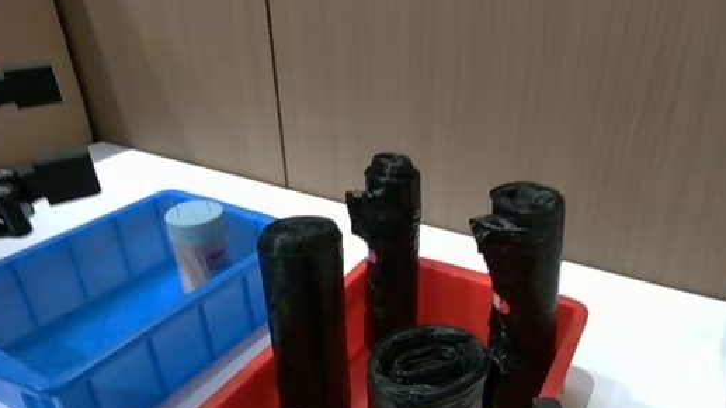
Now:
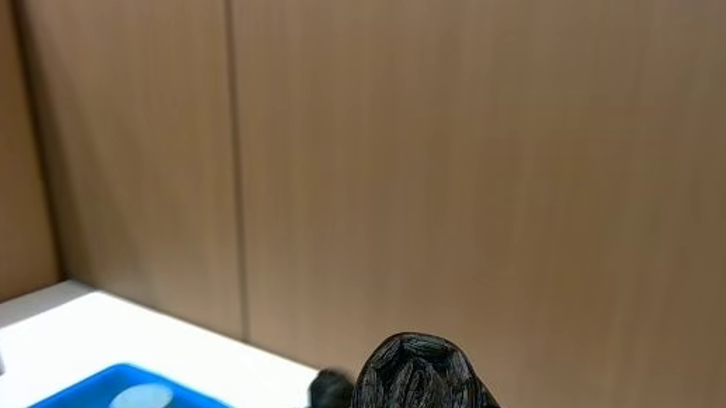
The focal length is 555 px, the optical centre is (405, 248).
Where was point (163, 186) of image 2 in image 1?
[191, 24]
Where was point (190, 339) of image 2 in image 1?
[230, 186]
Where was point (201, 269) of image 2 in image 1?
[236, 113]
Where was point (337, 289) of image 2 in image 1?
[379, 117]
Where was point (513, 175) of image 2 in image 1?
out of view
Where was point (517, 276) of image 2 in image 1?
[572, 80]
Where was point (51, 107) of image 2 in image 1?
out of view
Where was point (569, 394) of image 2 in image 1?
[624, 206]
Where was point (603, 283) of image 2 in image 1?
[667, 77]
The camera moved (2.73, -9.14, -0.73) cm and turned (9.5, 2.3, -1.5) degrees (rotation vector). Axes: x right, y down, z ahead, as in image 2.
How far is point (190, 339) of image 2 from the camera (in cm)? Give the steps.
Same point in image 1: (230, 186)
Lens distortion: small
Corrected for the turn = (230, 186) rotated by (-9.5, -2.3, 1.5) degrees = (207, 273)
Shift in y = 273 - 339 = -66 px
Pixels from centre = 273 - 248 = 25 px
Depth = (focal length * move down - pixels from centre * move ahead) / shift = (555 * (-9.14) - 25 * (-0.73)) / (-66) = (-5072.7 - (-18.25)) / (-66) = -5054.45 / (-66) = 76.6 cm
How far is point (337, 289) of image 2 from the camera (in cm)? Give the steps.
Same point in image 1: (379, 117)
Lens distortion: small
Corrected for the turn = (379, 117) rotated by (-9.5, -2.3, 1.5) degrees = (360, 210)
Shift in y = 210 - 289 = -79 px
Pixels from centre = 210 - 248 = -38 px
Depth = (focal length * move down - pixels from centre * move ahead) / shift = (555 * (-9.14) - (-38) * (-0.73)) / (-79) = (-5072.7 - 27.74) / (-79) = -5100.44 / (-79) = 64.6 cm
